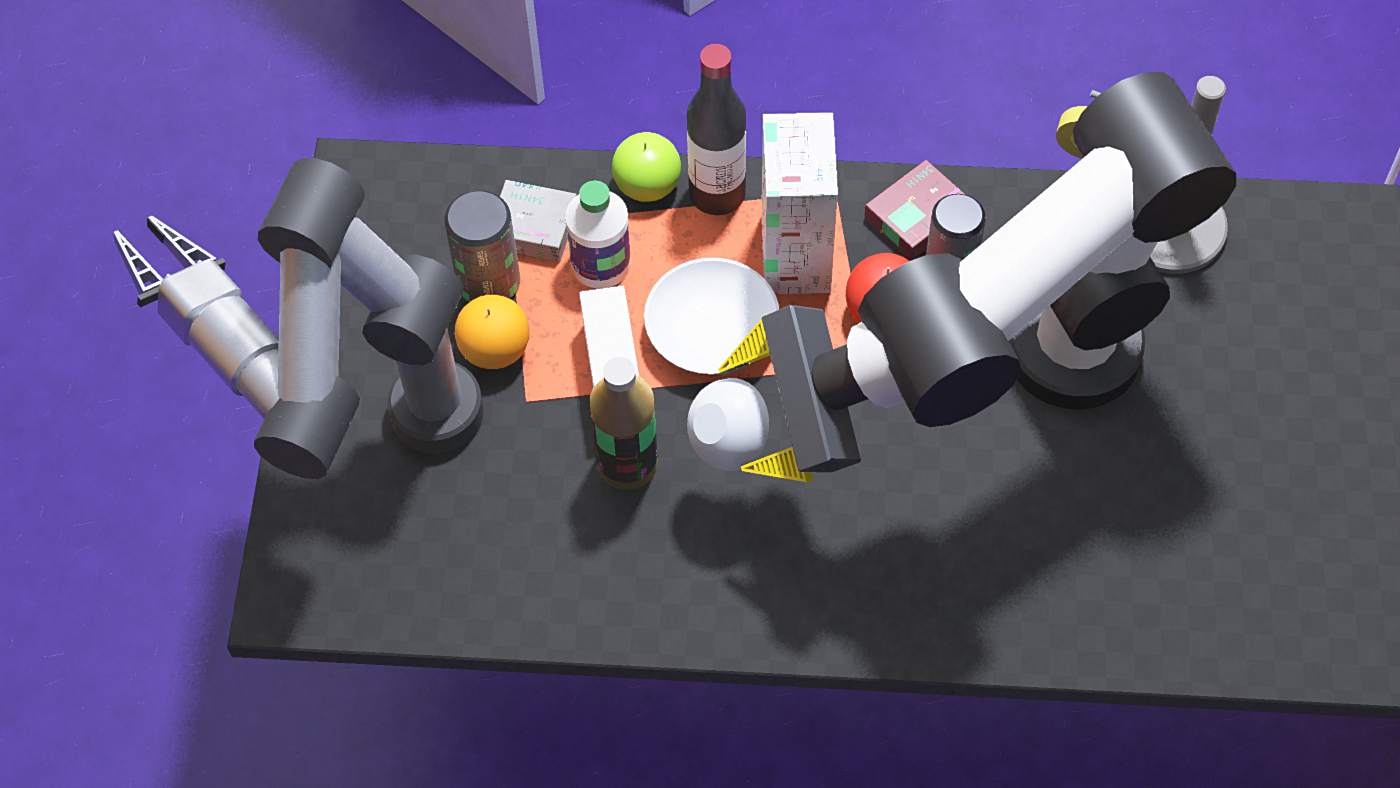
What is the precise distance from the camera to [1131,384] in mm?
2303

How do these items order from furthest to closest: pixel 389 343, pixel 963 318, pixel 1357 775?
1. pixel 1357 775
2. pixel 389 343
3. pixel 963 318

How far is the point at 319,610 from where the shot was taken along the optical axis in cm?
219.9

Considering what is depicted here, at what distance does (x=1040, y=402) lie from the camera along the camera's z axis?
2.301 meters

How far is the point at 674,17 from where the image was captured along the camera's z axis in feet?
11.031

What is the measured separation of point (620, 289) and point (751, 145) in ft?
3.263

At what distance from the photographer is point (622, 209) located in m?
2.306

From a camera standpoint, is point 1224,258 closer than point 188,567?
Yes

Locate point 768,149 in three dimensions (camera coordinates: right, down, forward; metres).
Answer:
(0.067, -0.238, 2.237)

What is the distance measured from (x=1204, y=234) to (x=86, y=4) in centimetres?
179.4

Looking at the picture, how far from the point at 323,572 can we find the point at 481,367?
260 millimetres

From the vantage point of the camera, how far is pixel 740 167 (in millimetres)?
2360

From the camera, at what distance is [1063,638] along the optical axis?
7.135ft

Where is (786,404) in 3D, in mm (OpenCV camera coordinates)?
(78, 9, 2075)

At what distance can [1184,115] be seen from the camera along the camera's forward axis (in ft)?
6.645

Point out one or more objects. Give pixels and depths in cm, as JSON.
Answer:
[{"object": "box", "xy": [798, 202], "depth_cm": 222.1}]

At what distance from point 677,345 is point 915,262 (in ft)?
1.312

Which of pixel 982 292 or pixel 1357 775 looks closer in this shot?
pixel 982 292
